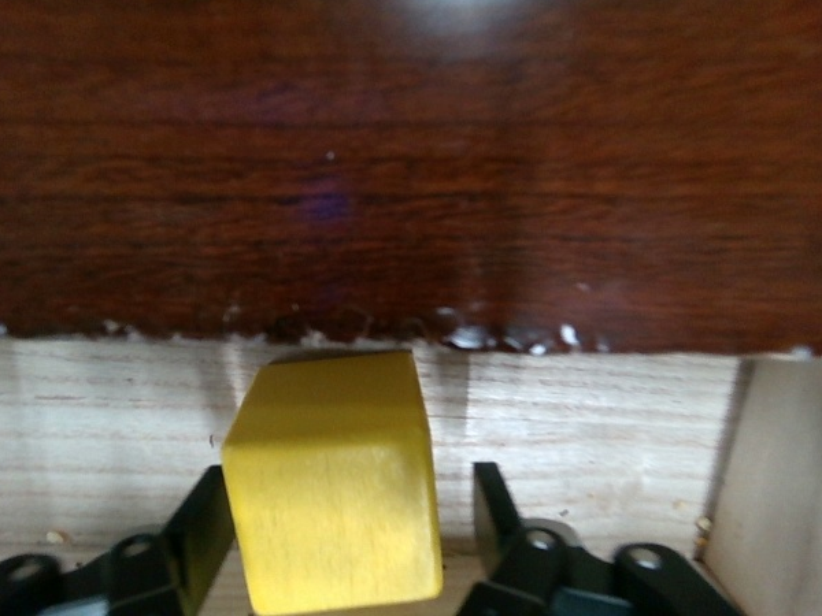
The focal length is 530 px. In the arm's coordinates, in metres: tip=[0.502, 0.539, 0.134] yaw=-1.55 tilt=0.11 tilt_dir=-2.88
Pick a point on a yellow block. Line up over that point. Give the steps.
Yellow block: at (334, 475)
Spot straight below the gripper: (353, 482)
Gap right in the picture ≈ -0.002 m
Gap up in the picture ≈ 0.029 m
Picture right, in the arm's axes = (cos(yaw), sin(yaw)) = (cos(-1.55), sin(-1.55)) = (0.021, -1.000)
Picture up, in the arm's axes = (-sin(yaw), cos(yaw)) = (1.000, 0.021)
Move = gap right · picture right + gap up · picture up = -0.002 · (0.021, -1.000) + 0.029 · (1.000, 0.021) = (0.029, 0.003) m
Goal = tip + move = (0.502, 0.539) + (0.029, 0.003) = (0.531, 0.542) m
Distance to move = √(0.029² + 0.003²) = 0.029 m
Lined up already (within 0.02 m)? 0.029 ≥ 0.02, so no
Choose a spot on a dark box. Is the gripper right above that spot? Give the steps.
Dark box: at (387, 151)
Spot straight below the gripper: (353, 482)
Gap right in the picture ≈ 0.009 m
Gap up in the picture ≈ 0.097 m
Picture right, in the arm's axes = (cos(yaw), sin(yaw)) = (cos(-1.55), sin(-1.55)) = (0.021, -1.000)
Picture up, in the arm's axes = (-sin(yaw), cos(yaw)) = (1.000, 0.021)
Move = gap right · picture right + gap up · picture up = 0.009 · (0.021, -1.000) + 0.097 · (1.000, 0.021) = (0.097, -0.007) m
Goal = tip + move = (0.502, 0.539) + (0.097, -0.007) = (0.599, 0.532) m
Distance to move = √(0.097² + (-0.007)²) = 0.097 m
Lined up (within 0.02 m)? 0.097 ≥ 0.02, so no
